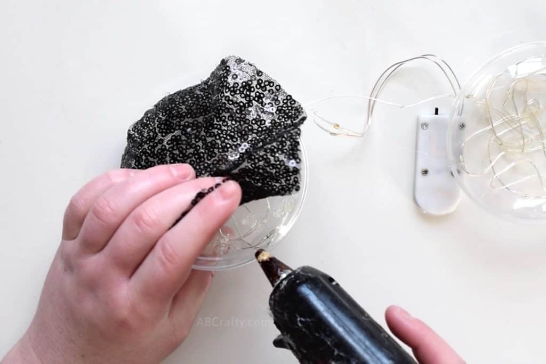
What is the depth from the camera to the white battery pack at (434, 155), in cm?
38.2
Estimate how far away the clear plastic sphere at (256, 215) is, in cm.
36.2
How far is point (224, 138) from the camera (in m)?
0.334
